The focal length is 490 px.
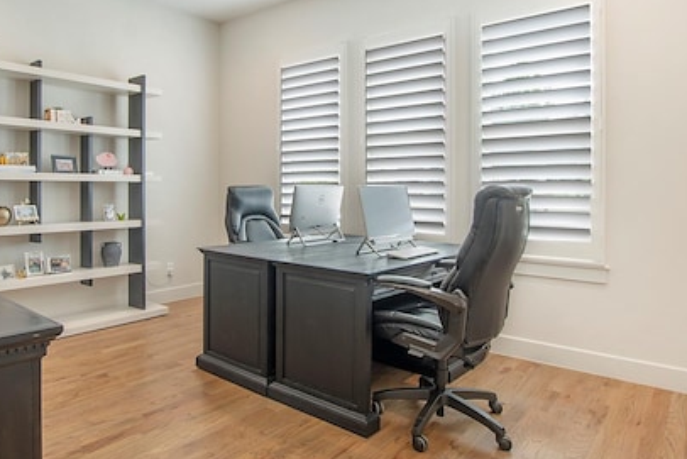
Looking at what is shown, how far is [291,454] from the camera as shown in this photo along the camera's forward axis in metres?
2.30

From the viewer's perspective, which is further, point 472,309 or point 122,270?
point 122,270

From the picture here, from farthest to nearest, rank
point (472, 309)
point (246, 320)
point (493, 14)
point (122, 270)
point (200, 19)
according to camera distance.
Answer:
point (200, 19) → point (122, 270) → point (493, 14) → point (246, 320) → point (472, 309)

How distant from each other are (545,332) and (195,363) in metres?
2.40

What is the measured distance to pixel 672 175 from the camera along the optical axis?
313cm

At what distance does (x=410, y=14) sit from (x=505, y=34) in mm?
834

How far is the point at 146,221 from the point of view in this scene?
4415 millimetres

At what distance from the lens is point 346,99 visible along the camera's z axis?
14.3 ft

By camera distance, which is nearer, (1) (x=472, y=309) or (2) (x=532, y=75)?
(1) (x=472, y=309)

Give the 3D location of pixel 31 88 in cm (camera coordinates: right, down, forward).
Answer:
(-258, -116, 371)

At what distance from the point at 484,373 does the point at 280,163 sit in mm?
2662

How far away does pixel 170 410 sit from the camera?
265cm

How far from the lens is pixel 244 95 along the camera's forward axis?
16.9 feet

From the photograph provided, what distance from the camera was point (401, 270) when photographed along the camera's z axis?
2670 mm

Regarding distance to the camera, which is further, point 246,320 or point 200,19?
point 200,19

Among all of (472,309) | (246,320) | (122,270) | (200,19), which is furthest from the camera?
(200,19)

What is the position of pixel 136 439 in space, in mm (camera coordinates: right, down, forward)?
(-1005, 1003, 2350)

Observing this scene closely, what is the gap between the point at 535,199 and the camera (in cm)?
352

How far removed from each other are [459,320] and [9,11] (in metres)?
4.06

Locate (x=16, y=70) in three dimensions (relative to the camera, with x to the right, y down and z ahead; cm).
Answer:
(-248, -120, 337)

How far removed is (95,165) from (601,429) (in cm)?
407

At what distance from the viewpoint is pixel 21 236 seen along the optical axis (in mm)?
3769

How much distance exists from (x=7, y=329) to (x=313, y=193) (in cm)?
243
